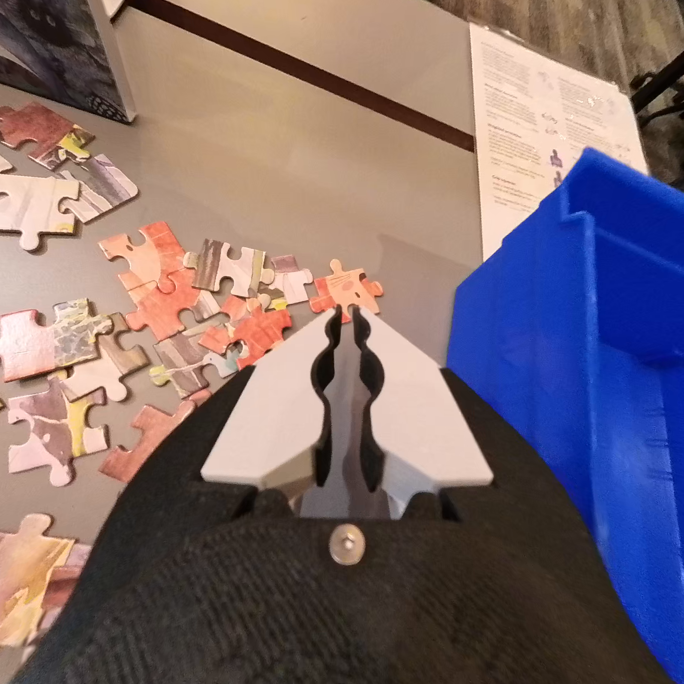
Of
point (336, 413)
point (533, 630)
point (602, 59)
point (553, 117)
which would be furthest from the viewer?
point (602, 59)

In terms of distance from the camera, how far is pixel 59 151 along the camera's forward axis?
166 mm

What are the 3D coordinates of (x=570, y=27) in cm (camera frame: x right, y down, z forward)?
(143.7, -197.3, 182.0)

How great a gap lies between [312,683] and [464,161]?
30.5 cm

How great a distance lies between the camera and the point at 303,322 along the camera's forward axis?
17.7cm

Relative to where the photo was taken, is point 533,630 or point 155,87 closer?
point 533,630

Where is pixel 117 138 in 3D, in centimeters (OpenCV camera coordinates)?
(-13.1, -11.9, 17.7)

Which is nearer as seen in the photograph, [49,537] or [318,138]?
[49,537]

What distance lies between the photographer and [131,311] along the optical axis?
0.509ft

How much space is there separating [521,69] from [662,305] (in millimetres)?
288

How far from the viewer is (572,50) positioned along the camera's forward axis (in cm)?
174.8

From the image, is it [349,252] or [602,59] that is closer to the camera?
[349,252]

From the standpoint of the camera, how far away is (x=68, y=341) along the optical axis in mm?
142

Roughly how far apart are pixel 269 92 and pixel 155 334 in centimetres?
19.1

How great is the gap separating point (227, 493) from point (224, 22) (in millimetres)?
318

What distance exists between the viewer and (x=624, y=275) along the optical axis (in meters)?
0.165

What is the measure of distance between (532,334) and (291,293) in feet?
0.409

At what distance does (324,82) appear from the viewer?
0.757 ft

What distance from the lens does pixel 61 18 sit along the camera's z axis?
13.8cm

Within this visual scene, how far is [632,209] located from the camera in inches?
5.12

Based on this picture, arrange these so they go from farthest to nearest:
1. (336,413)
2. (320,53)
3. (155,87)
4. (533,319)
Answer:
1. (320,53)
2. (155,87)
3. (336,413)
4. (533,319)

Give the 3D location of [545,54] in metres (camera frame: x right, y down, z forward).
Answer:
(0.224, -0.317, 0.321)

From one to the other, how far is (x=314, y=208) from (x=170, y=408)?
0.146m
